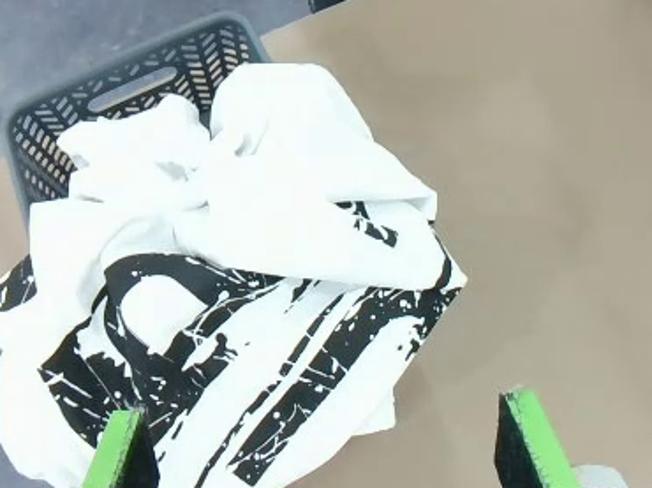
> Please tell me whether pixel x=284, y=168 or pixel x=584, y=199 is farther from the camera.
pixel x=584, y=199
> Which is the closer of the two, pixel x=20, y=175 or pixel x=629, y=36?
pixel x=20, y=175
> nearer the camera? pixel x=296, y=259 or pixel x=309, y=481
pixel x=296, y=259
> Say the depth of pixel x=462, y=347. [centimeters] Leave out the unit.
54.6
